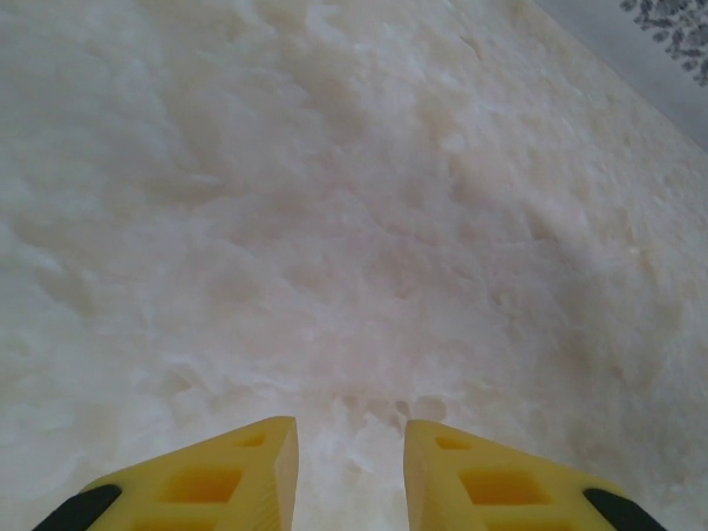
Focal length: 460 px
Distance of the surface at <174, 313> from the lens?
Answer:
22.7cm.
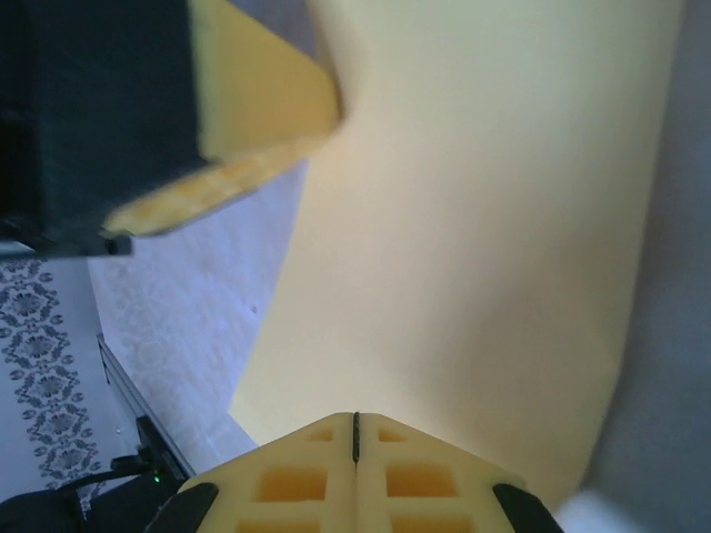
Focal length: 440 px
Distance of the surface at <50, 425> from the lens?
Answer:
59.1cm.
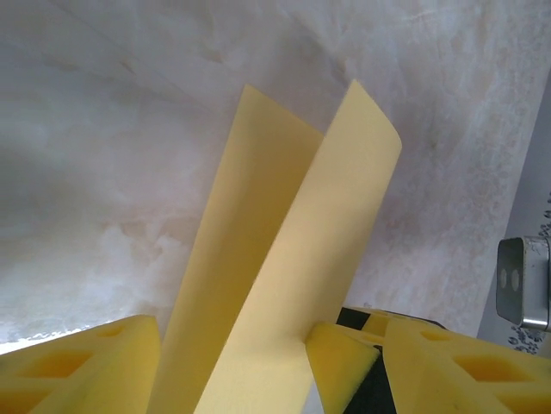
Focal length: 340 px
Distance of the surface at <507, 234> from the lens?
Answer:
59.2cm.
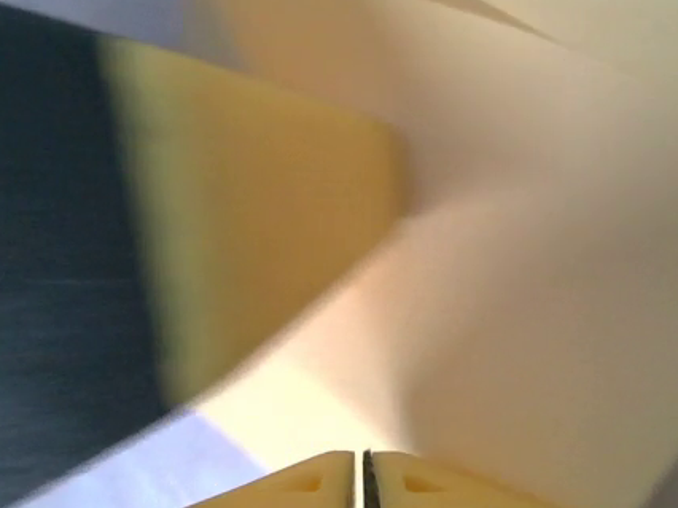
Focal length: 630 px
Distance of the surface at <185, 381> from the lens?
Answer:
6.2cm.
